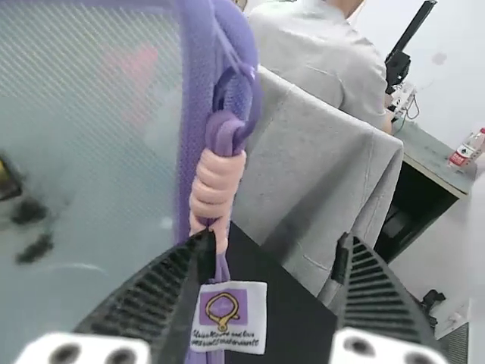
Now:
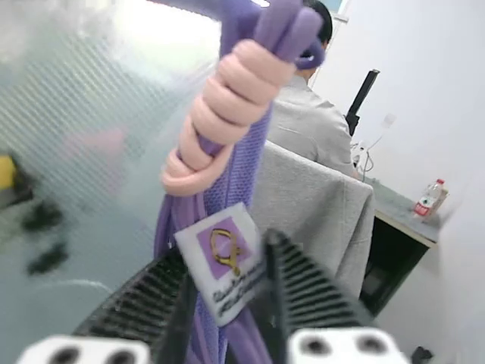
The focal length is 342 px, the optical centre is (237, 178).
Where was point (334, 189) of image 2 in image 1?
[361, 141]
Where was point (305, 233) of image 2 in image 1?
[326, 184]
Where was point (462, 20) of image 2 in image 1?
out of view
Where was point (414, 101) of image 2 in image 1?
[470, 39]
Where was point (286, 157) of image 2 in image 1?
[314, 106]
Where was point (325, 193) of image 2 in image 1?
[351, 146]
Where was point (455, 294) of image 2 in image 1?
[477, 245]
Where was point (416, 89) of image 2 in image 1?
[474, 24]
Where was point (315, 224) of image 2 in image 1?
[338, 175]
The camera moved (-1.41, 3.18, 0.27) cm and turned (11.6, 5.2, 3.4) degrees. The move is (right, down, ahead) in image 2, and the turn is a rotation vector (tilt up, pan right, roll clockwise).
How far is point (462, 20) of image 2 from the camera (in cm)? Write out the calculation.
Match in image 1: out of view, so can't triangulate
Depth by eye ≈ 169.6 cm
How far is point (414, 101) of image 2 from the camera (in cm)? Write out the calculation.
Match in image 1: (470, 39)
Lens distortion: small
Corrected for the turn = (470, 39) rotated by (-11.6, -5.2, -3.4) degrees = (410, 108)
Parallax in y = 108 − 101 = 7 px, too small to triangulate
Depth by eye ≈ 183.2 cm
